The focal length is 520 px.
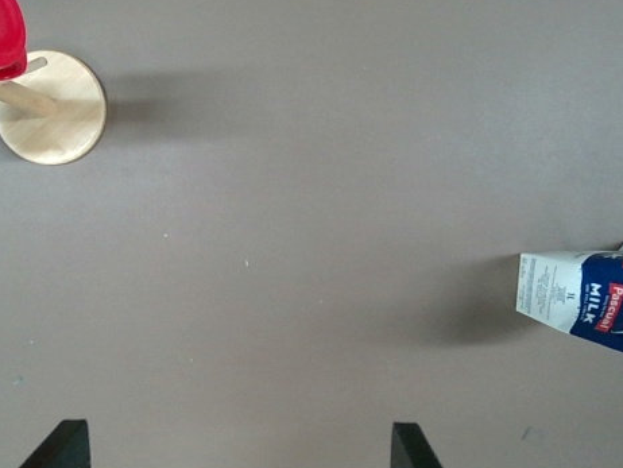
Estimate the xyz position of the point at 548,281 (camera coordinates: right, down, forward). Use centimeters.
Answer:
(25.3, 5.1, 57.8)

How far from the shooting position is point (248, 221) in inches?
23.92

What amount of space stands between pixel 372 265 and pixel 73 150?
368 mm

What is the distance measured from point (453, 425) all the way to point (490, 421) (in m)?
0.045

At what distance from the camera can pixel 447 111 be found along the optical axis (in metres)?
0.618

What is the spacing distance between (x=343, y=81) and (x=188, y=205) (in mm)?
227

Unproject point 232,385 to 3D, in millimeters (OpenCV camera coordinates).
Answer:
(-96, 183, 620)

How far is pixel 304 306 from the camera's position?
62.0 cm

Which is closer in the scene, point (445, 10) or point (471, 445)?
point (445, 10)

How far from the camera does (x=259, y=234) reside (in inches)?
24.00

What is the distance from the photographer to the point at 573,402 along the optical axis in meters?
0.659

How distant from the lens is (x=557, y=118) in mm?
630

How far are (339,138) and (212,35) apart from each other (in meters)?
0.183

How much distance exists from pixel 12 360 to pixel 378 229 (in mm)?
465

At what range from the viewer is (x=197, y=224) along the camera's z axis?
0.603 m

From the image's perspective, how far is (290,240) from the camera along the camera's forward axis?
0.613 metres

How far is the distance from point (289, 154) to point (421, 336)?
268mm

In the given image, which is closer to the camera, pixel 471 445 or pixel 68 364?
pixel 68 364

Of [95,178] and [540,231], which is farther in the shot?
[540,231]

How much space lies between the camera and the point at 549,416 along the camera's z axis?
0.657 metres

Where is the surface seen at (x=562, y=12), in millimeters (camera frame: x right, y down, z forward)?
(283, -250, 621)
